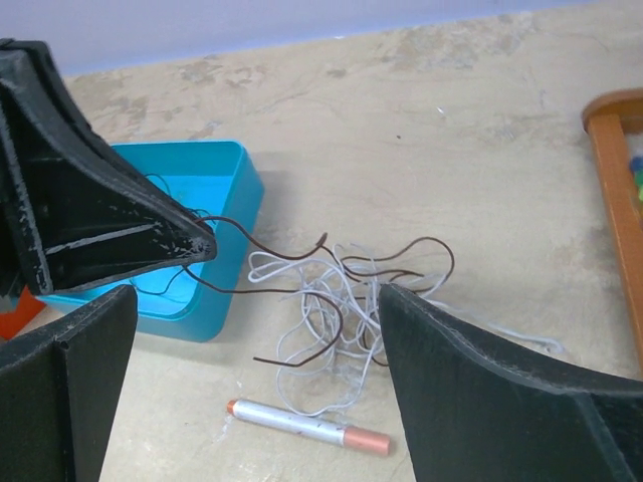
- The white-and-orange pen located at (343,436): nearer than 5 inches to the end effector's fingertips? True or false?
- False
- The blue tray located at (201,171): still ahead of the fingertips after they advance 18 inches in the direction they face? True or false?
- False
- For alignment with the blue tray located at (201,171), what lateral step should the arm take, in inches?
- 2.5 inches left
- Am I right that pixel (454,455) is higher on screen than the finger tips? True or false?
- False
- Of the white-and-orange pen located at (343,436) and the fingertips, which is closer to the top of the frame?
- The fingertips
